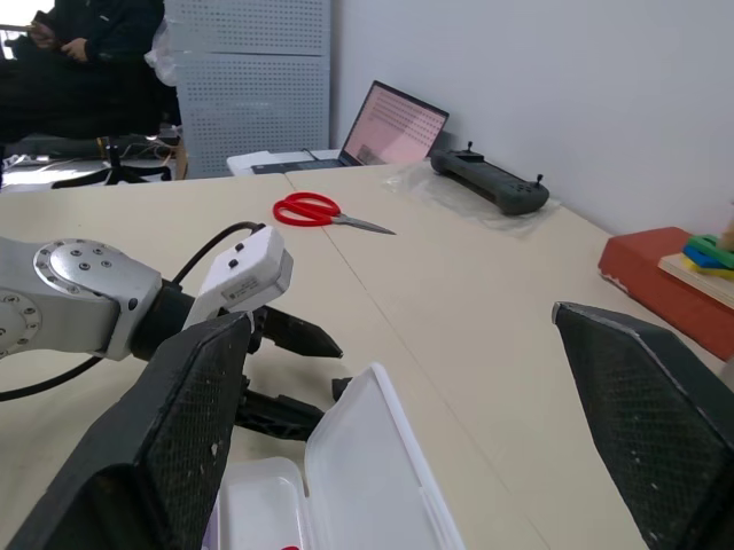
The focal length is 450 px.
[request] Let me know the depth of the spot at 236,266. Tell me briefly.
[reply] About 24.3cm.
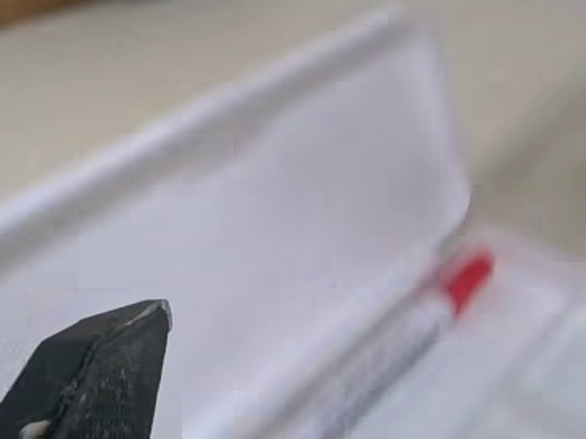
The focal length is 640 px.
[request] Let me know the depth of the spot at 44,389. Tell me briefly.
[reply] About 7.0cm.
